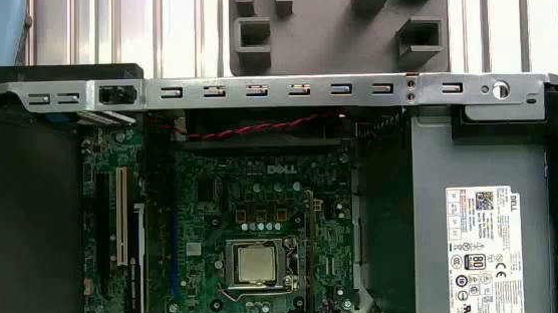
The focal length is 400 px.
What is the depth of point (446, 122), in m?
0.23
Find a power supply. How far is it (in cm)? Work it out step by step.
Pixel: (477, 237)
Endpoints: (415, 236), (551, 233)
Apparent size = sqrt((551 - 415)^2 + (236 - 233)^2) = 136 px
True size ≈ 7.8 cm
Depth = focal length * true size / apparent size = 400 * 7.8 / 136 = 22.9 cm
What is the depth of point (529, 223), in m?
0.23
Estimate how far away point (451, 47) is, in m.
0.38
